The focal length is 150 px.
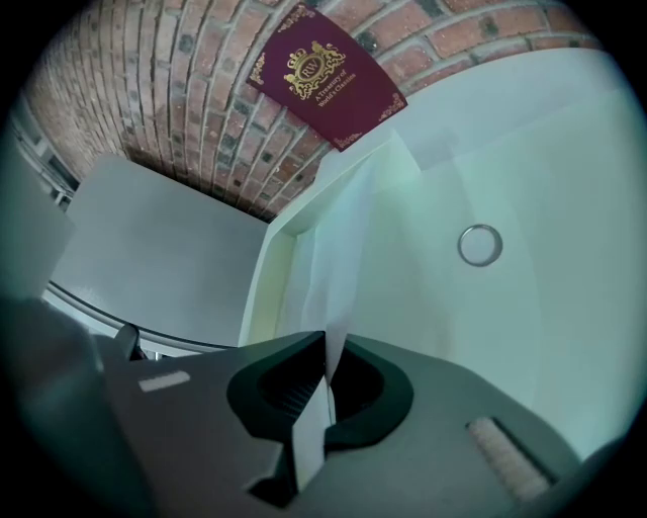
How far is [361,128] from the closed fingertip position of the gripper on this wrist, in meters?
0.301

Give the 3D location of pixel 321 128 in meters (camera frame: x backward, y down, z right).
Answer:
(-0.227, -0.228, -0.006)

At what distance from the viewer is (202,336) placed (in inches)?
14.76

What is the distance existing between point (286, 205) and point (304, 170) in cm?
20.6

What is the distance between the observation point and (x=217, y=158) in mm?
363

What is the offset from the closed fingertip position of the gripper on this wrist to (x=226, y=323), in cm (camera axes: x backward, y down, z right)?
(-32.8, 17.2, -32.2)

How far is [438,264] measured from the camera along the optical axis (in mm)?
93

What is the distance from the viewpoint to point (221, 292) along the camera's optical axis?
17.44 inches

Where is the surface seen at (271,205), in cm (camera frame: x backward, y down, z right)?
(-58.4, -20.3, -21.9)

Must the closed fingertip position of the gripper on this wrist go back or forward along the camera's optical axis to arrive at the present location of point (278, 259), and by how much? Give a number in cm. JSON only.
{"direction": "forward", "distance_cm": 11.4}

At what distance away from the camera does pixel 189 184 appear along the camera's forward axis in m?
0.485

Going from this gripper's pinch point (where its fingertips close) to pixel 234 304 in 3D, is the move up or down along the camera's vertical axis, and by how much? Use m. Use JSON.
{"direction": "down", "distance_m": 0.111}

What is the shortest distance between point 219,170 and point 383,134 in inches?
19.92

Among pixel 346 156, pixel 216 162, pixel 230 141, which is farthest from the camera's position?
pixel 216 162

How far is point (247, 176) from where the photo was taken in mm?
436

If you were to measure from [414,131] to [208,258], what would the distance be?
23.48 inches

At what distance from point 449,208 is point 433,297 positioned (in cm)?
6.7

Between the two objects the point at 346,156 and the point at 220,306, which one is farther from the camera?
the point at 220,306

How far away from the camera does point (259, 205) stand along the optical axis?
59.1 centimetres

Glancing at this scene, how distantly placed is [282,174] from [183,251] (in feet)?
1.299

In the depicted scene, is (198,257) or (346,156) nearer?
(346,156)

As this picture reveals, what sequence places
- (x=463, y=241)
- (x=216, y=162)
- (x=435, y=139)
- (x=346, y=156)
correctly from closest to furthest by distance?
(x=463, y=241) < (x=435, y=139) < (x=346, y=156) < (x=216, y=162)

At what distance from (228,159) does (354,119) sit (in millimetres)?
380

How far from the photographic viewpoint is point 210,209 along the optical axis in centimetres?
44.8

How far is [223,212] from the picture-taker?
47.9 cm

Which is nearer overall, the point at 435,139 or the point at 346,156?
the point at 435,139

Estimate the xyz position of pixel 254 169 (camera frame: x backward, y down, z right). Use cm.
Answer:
(-40.5, -26.4, -21.7)
